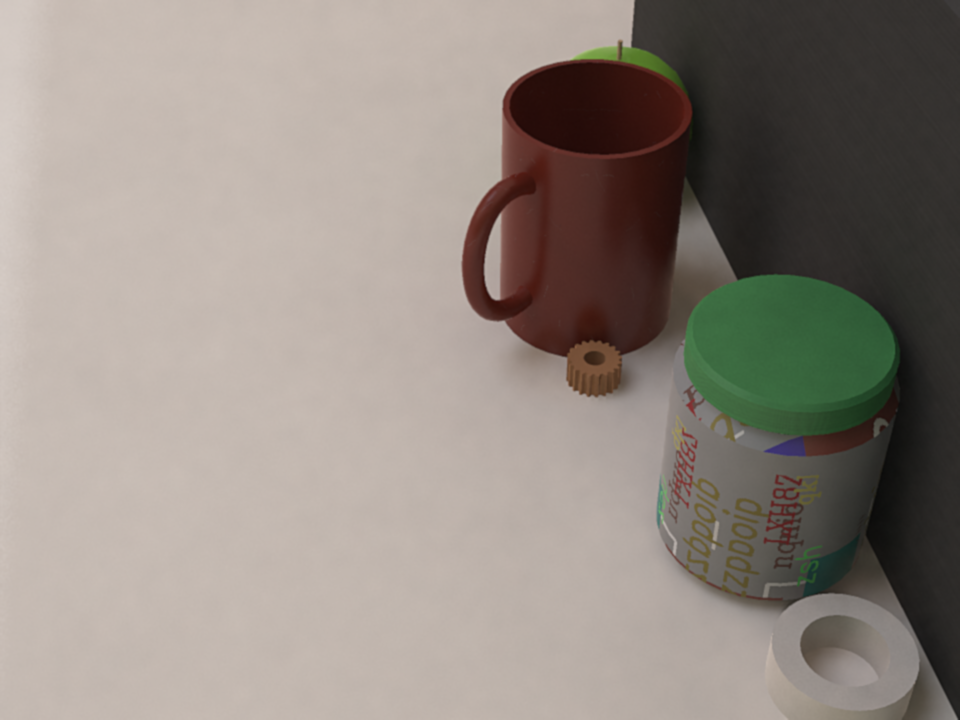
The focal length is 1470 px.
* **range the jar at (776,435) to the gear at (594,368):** 0.15 m
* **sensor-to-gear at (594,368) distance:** 0.66 m
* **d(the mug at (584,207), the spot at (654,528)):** 0.14 m
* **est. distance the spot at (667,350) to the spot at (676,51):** 0.19 m
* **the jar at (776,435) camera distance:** 0.51 m
